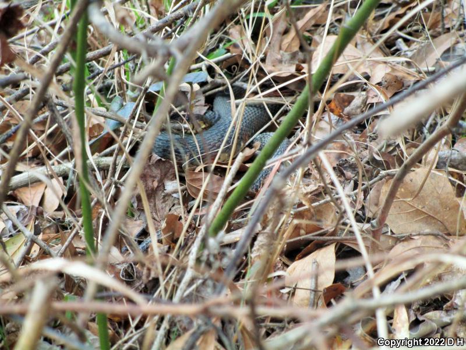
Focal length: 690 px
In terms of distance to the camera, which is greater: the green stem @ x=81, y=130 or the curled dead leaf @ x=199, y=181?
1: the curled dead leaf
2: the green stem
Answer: 1
